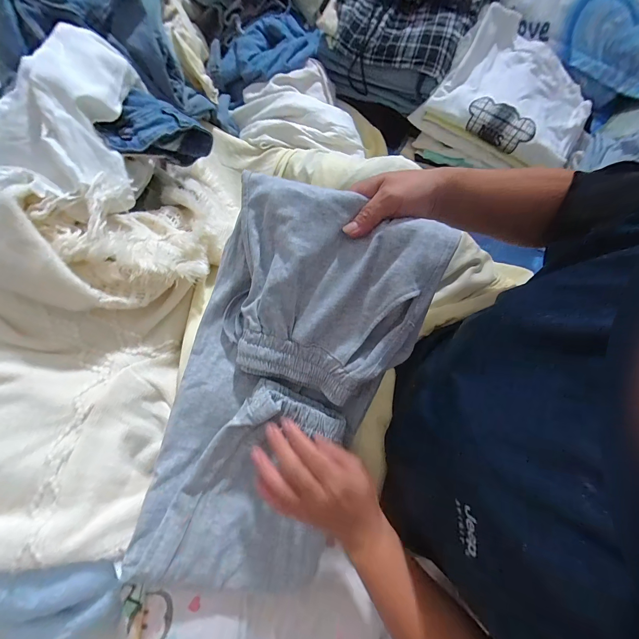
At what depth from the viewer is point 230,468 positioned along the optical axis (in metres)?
0.33

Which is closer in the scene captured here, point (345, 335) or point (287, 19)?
point (345, 335)

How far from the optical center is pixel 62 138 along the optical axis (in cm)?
33.3

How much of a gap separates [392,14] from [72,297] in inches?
28.04

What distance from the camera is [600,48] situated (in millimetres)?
690

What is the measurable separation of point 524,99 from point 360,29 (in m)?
0.32

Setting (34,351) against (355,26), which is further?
(355,26)

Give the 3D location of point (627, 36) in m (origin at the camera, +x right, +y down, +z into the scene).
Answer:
(0.702, -0.644, 0.675)

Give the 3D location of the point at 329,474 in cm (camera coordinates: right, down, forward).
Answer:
(0.9, 15.2, 29.0)

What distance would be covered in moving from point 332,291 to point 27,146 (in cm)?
39.0

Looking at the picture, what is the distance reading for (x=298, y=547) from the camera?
1.124 feet

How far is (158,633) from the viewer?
299 mm

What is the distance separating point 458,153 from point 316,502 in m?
0.64

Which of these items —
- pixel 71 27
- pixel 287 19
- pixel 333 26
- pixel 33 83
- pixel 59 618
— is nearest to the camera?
pixel 59 618

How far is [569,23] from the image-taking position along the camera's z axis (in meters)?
0.68

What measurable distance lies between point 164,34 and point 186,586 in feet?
2.40

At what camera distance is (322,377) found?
33.9cm

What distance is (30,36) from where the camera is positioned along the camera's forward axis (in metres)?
0.37

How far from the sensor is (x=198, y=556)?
0.990 ft

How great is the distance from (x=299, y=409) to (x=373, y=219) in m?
0.23

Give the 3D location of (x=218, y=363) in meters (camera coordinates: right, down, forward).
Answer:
(-0.120, 0.052, 0.353)

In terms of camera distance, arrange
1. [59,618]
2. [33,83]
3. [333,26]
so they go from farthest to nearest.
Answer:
[333,26], [33,83], [59,618]

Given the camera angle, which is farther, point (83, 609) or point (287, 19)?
point (287, 19)
